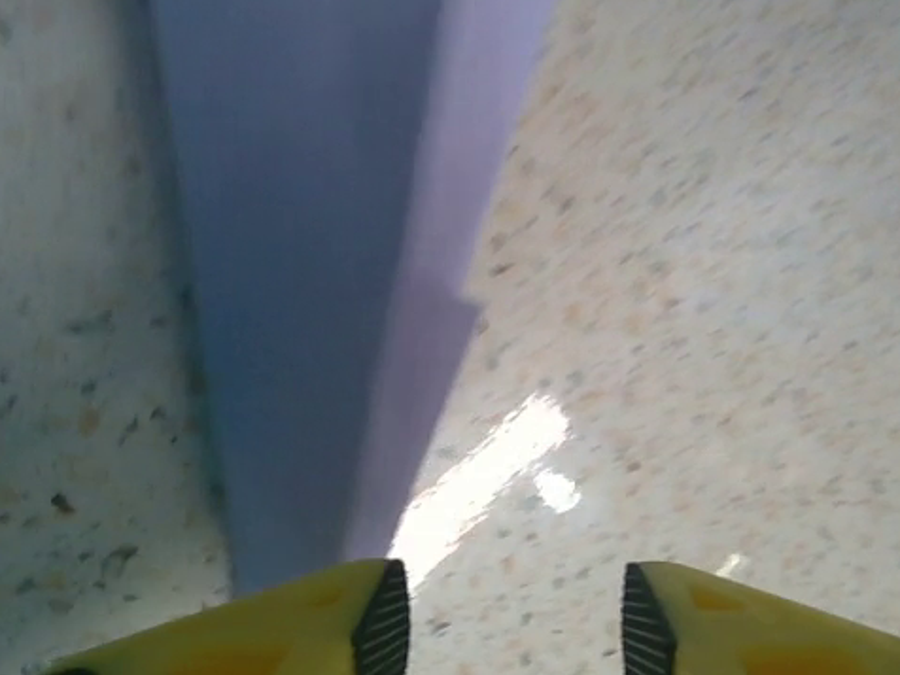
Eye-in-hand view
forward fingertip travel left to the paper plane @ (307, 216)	0.052m.
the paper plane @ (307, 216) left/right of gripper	Left.
